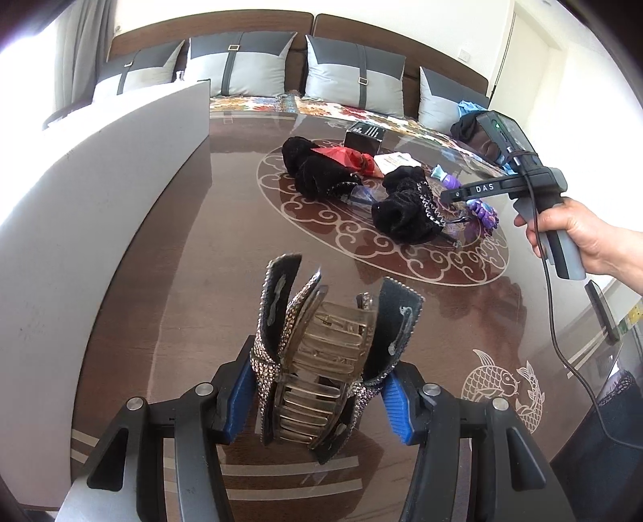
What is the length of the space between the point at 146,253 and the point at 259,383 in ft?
0.475

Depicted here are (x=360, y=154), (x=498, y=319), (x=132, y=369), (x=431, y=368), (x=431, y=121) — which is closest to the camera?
(x=132, y=369)

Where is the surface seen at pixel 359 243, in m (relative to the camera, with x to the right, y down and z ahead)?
(0.038, -0.030, 0.206)

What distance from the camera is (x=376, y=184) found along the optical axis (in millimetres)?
289

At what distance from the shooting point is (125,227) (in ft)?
0.497

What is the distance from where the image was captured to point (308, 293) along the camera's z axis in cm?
8.5

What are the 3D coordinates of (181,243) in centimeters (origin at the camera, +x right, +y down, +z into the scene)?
(-10.5, -2.8, 17.4)

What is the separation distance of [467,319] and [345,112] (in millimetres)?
1050

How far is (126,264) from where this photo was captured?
151 mm

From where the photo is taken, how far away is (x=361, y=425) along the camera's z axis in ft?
0.371

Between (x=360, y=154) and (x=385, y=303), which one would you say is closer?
(x=385, y=303)

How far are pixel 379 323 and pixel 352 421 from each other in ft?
0.133

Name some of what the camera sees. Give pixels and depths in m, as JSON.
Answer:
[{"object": "rhinestone hair clip", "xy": [321, 361], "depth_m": 0.084}, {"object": "desk", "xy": [181, 261], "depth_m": 0.163}]

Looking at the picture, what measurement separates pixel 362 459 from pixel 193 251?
0.177m

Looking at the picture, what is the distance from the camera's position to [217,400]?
0.071m

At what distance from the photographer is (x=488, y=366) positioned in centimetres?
14.5

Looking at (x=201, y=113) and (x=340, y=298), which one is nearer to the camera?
(x=340, y=298)

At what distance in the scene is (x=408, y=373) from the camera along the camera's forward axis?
8.6 centimetres
